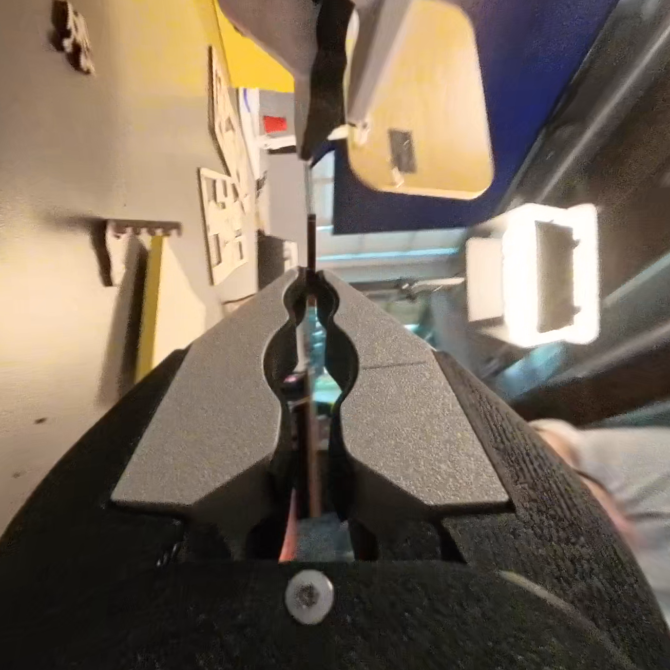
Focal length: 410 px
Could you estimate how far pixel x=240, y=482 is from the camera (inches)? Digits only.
2.7
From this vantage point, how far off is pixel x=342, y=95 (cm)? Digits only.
17.3
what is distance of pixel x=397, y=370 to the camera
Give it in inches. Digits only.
3.6
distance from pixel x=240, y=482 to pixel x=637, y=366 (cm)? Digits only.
413.2
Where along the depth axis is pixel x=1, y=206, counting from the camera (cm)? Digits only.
10.2
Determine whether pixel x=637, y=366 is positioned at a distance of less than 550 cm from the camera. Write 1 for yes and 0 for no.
1
